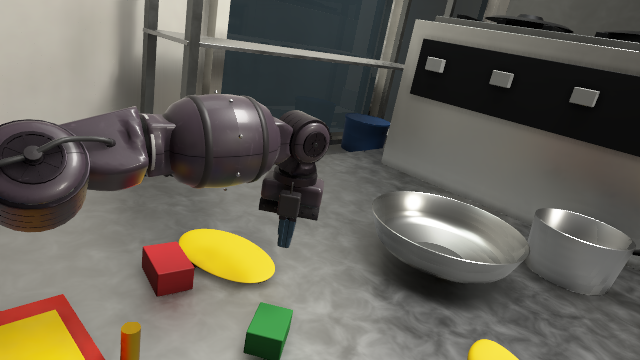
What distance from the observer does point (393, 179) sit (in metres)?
1.550

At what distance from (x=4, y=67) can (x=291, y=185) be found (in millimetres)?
972

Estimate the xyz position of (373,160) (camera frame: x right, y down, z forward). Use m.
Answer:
(0.221, -0.081, 1.745)

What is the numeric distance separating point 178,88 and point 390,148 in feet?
2.715

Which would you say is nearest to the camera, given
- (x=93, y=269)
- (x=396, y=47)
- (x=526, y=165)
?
(x=93, y=269)

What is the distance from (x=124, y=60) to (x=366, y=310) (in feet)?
3.542

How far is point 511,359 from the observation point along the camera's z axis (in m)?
0.664

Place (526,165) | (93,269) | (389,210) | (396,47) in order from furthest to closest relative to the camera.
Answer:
(396,47), (526,165), (389,210), (93,269)

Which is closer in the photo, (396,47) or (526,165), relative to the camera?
(526,165)

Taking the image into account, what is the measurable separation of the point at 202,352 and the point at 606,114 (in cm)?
119.1

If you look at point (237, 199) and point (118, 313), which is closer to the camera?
point (118, 313)

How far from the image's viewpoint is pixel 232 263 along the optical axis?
2.655 ft

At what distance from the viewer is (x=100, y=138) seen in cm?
45.3

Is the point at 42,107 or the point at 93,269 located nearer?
the point at 93,269

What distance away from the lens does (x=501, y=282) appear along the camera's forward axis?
96.6 cm

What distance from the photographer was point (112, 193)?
102.8cm

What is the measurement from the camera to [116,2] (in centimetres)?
124.8

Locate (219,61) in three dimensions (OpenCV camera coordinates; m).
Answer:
(-0.359, -0.423, 1.505)

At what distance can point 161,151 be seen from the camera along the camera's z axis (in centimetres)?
49.7

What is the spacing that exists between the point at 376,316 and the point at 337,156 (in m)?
1.001

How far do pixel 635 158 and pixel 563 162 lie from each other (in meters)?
0.174

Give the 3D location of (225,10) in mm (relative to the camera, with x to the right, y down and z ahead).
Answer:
(-325, -583, 1451)

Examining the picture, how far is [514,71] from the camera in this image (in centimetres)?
131.5
